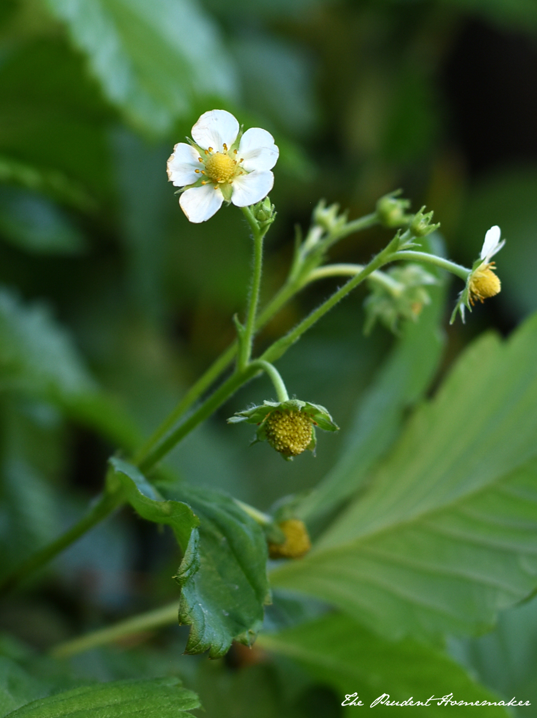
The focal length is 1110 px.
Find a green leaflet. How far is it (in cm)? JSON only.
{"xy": [207, 559], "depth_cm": 15.2}
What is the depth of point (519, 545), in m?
0.180
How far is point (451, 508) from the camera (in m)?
0.192
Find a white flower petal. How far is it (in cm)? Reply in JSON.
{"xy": [215, 130], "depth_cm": 14.8}
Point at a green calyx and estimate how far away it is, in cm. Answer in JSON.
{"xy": [288, 425], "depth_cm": 14.5}
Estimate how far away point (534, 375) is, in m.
0.191
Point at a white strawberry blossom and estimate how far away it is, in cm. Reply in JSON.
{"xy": [222, 166], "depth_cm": 14.7}
